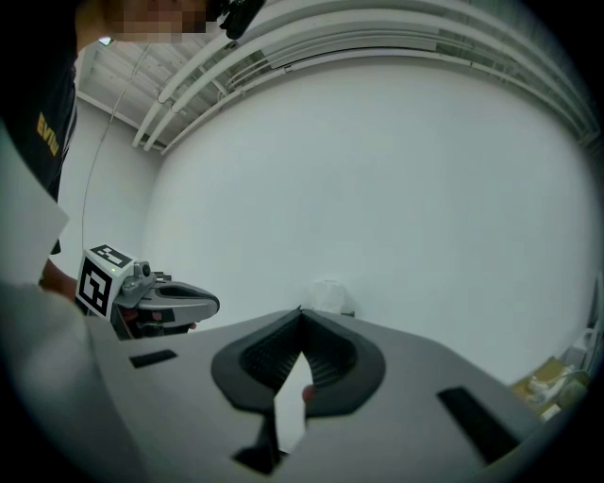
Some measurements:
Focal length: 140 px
[request] Checking: how far is point (386,163) from my camera right now? Round it.
[reply] 0.40 meters
[request] I want the one farther from the camera, point (323,147) or the roll @ (328,295).
[reply] point (323,147)
[request] Estimate how far from the lens point (226,178) is. Round it.
[reply] 0.67 meters
[request] From the camera's point of view, which is nearer: point (295,158) or point (333,292)?
[reply] point (333,292)
[request] From where this photo was taken, how far away is point (335,126)? Round it.
[reply] 0.49 meters
[request] Find the depth of point (433,270). Round it.
[reply] 0.32 meters
